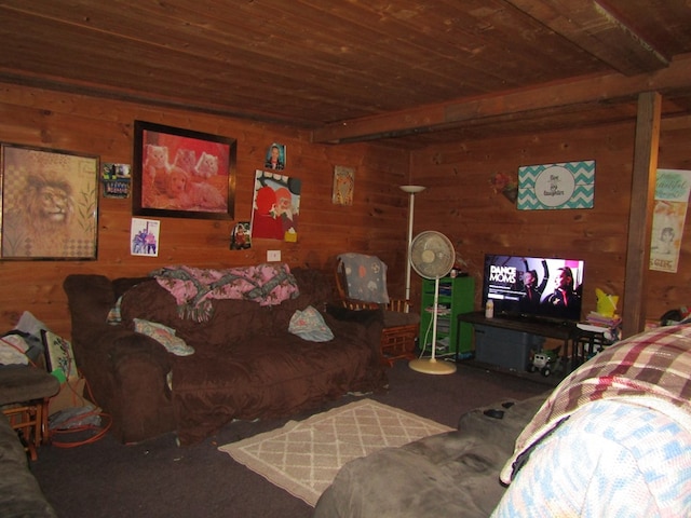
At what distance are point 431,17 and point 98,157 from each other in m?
2.61

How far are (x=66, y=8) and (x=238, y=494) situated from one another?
243 cm

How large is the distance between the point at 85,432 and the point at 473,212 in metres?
4.19

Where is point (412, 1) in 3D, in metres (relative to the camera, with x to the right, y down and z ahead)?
(0.29, -1.12, 2.21)

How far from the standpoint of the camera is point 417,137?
541 cm

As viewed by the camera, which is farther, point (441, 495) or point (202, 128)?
point (202, 128)

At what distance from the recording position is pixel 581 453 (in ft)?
2.79

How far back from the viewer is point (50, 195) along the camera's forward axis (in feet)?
11.5

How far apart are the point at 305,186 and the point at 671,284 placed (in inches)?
133

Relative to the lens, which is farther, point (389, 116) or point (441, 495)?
point (389, 116)

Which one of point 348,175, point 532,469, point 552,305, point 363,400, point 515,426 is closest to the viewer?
point 532,469

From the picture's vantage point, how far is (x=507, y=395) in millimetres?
4141

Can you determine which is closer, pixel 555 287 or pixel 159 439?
pixel 159 439

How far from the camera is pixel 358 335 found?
4066 mm

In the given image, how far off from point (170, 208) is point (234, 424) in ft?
5.94

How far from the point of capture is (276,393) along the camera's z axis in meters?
3.34

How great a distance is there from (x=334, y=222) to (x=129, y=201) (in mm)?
2152

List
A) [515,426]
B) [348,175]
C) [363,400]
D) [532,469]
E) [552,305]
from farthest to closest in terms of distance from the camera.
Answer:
[348,175] → [552,305] → [363,400] → [515,426] → [532,469]

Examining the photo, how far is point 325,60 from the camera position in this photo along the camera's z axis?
300 cm

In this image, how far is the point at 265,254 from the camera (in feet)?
15.7

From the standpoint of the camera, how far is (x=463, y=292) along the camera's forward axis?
530cm

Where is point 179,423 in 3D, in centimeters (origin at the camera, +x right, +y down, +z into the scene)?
(-98, 97, 298)

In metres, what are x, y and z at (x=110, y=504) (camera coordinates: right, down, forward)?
(-1.08, 1.13, 2.34)
